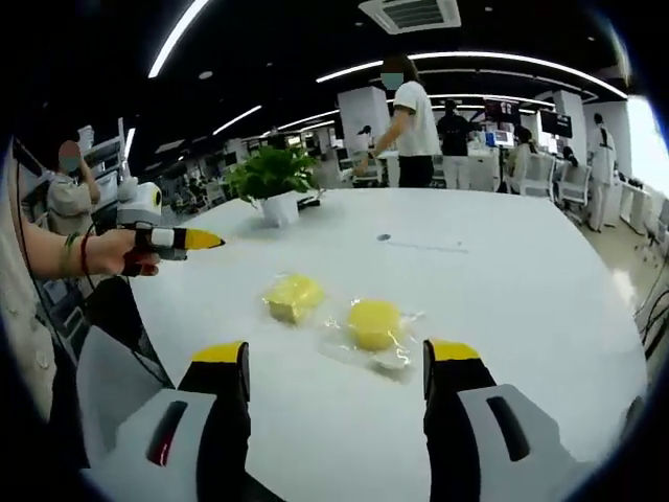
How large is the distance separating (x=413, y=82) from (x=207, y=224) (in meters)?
1.642

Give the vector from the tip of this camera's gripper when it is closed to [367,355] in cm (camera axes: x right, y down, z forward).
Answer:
(3.4, 9.8, 16.0)

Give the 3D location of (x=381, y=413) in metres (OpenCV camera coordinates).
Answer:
(0.053, 0.194, 0.201)

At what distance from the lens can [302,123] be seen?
5.360 m

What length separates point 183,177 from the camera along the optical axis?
189.38 inches

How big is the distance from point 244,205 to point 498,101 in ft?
11.411

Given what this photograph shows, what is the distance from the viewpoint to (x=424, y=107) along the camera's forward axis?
1120 mm

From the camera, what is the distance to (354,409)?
0.699ft

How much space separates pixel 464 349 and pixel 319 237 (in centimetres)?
63.5

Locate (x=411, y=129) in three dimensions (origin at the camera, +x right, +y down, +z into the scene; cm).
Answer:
(47.6, -74.6, 119.6)

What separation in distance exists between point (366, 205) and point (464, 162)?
7.113ft

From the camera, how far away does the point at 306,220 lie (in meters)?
0.889

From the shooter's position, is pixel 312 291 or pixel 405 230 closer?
pixel 312 291

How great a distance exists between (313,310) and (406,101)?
1297mm

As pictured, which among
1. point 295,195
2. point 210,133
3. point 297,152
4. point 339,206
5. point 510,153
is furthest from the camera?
point 210,133

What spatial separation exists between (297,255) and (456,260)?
415 millimetres

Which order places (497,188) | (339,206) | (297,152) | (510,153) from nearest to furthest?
(297,152)
(339,206)
(510,153)
(497,188)

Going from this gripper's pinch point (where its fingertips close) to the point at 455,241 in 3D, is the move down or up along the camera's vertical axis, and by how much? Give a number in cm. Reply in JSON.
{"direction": "up", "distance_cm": 7.2}

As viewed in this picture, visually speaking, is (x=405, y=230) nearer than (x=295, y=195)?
Yes

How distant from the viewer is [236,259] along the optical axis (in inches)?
26.07

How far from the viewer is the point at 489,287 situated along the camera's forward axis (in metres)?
0.344

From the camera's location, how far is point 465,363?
70mm

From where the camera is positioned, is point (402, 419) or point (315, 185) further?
point (315, 185)

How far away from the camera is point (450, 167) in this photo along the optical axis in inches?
94.80

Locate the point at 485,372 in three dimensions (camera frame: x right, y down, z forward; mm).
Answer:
(57, 48, 60)

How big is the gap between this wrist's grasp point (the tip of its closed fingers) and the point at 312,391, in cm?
18.4

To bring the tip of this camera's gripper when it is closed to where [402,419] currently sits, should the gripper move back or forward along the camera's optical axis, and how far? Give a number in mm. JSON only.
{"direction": "forward", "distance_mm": 59}
